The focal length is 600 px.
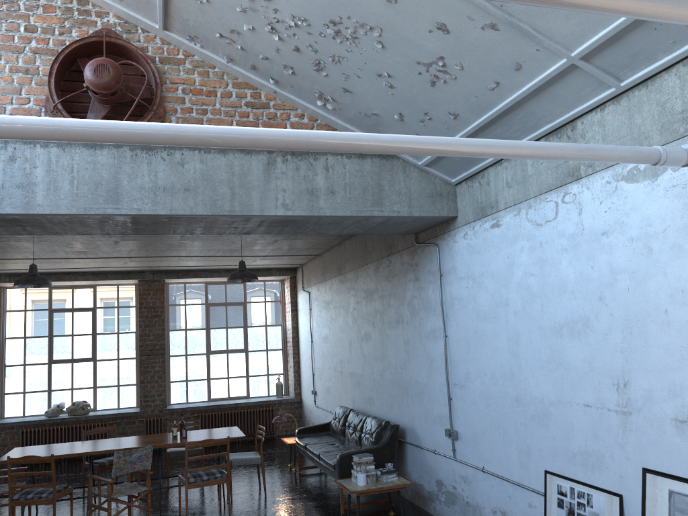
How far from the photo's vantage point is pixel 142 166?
18.3 feet

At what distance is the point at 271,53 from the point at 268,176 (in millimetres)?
1166

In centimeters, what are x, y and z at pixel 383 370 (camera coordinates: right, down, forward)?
(59, 165, 874)

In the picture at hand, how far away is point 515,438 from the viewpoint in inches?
216

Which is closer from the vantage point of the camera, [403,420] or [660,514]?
[660,514]

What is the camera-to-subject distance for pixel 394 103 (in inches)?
214

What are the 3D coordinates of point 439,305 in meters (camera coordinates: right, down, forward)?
(1.12, 0.55, 6.95)

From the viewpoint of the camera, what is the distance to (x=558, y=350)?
192 inches

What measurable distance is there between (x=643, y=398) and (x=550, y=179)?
187 cm

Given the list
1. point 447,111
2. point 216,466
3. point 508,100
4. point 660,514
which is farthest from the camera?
point 216,466

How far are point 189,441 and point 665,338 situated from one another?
20.8ft

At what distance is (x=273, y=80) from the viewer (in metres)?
5.86

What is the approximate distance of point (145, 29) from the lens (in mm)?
5887

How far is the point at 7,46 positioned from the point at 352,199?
352 cm

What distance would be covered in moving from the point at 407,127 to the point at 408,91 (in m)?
0.62

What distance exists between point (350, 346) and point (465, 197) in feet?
15.4

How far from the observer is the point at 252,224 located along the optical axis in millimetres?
6315

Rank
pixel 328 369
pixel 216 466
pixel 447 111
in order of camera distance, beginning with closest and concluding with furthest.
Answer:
pixel 447 111 → pixel 216 466 → pixel 328 369

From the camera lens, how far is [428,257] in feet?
23.7

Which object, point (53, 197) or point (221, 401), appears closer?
point (53, 197)

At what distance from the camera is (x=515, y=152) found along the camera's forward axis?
9.90 feet

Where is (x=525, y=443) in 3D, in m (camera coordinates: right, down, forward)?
(1.62, 1.67, 5.34)

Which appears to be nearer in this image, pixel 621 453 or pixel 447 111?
pixel 621 453
